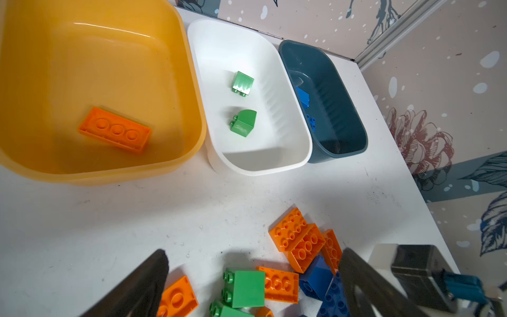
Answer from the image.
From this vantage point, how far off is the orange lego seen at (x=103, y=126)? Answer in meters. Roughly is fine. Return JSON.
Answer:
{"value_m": 0.21}
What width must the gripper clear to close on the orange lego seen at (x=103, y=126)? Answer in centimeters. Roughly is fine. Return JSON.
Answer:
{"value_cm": 3}
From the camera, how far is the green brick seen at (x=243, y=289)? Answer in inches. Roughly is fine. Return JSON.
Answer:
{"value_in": 8}
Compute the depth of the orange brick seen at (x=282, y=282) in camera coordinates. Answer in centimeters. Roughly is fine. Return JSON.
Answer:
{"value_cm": 24}
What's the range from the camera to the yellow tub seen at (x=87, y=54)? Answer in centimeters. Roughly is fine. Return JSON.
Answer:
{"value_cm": 24}
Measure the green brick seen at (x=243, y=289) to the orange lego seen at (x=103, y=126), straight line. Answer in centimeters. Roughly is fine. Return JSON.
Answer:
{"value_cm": 24}
